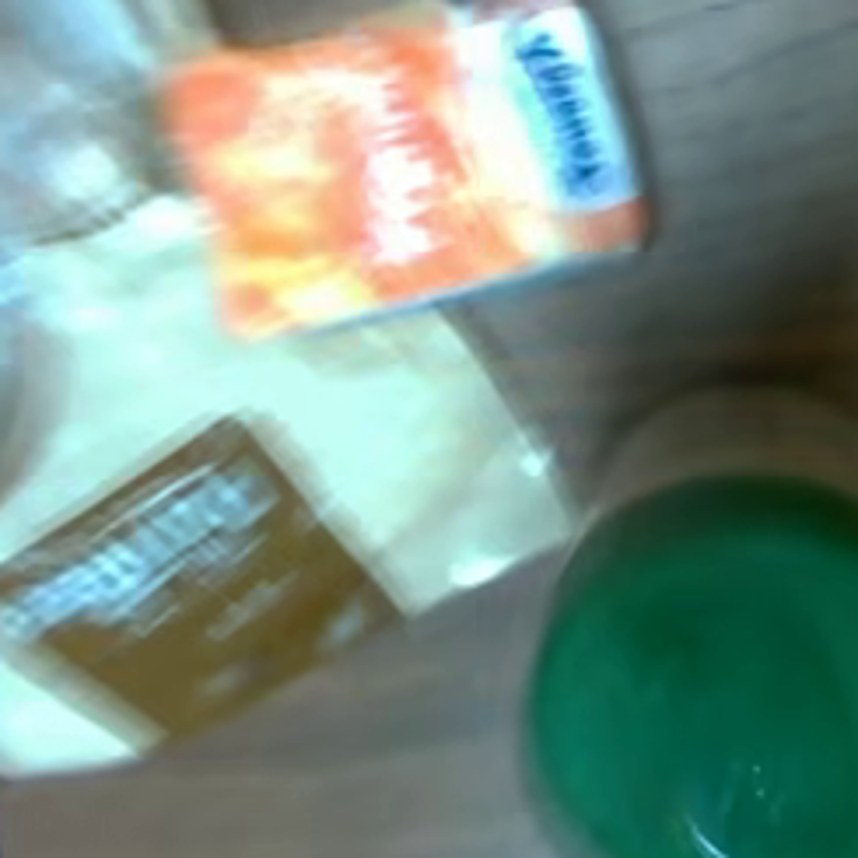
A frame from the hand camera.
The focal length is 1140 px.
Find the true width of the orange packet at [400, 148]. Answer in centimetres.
5.0 centimetres, roughly.
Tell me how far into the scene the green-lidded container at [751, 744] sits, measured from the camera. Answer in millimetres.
Looks like 165 millimetres.
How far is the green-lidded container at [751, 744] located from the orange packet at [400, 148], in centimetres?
11.8 centimetres
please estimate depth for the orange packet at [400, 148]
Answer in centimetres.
Its depth is about 20.4 centimetres.
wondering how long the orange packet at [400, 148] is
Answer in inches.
3.0 inches end to end.
